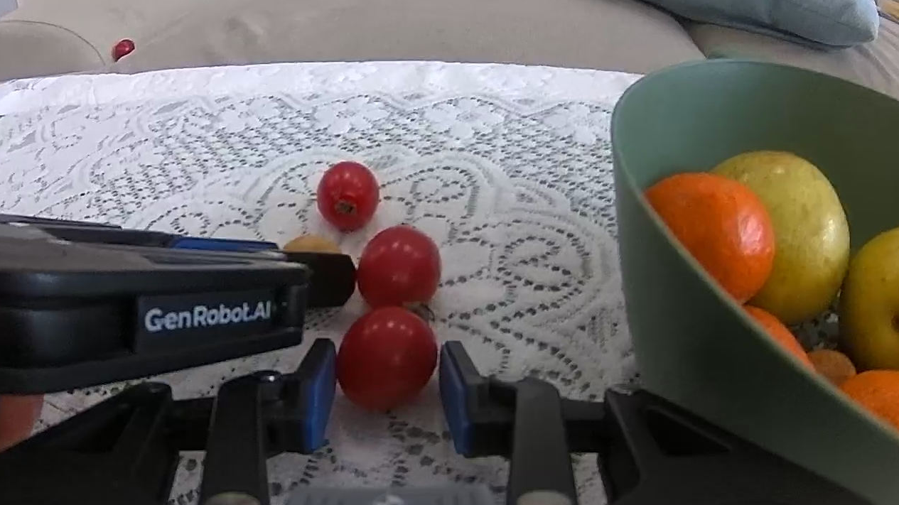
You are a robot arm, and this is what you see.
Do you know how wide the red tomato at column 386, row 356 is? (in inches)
1.0 inches
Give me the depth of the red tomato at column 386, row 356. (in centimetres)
13.4 centimetres
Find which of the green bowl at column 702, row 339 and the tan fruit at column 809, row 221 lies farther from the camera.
the tan fruit
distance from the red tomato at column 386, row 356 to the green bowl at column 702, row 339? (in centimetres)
7.7 centimetres
